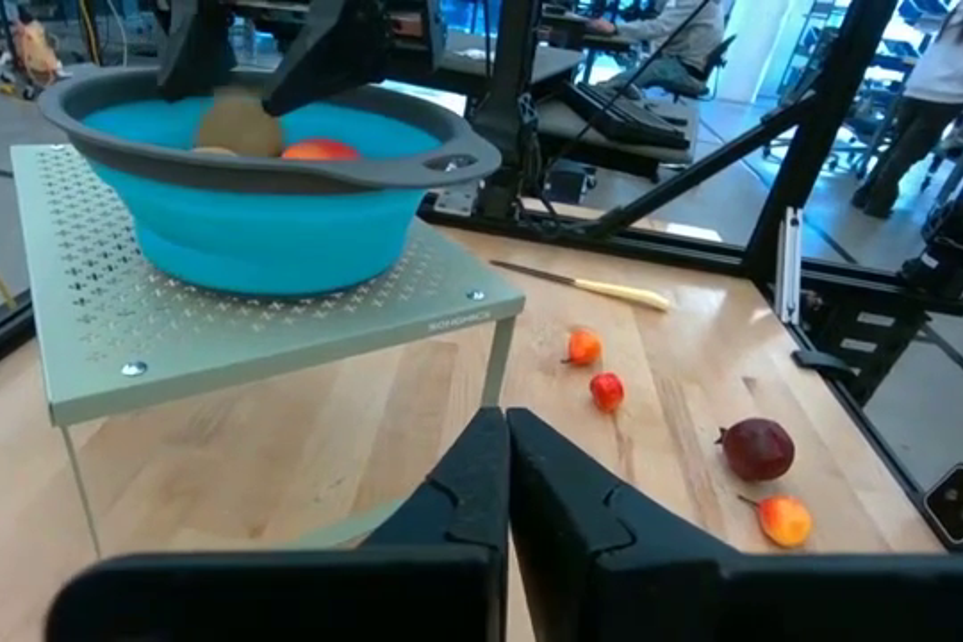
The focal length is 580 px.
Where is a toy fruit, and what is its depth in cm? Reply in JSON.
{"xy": [757, 443], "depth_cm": 43.0}
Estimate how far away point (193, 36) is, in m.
0.31
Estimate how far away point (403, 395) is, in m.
0.48
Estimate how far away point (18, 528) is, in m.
0.33
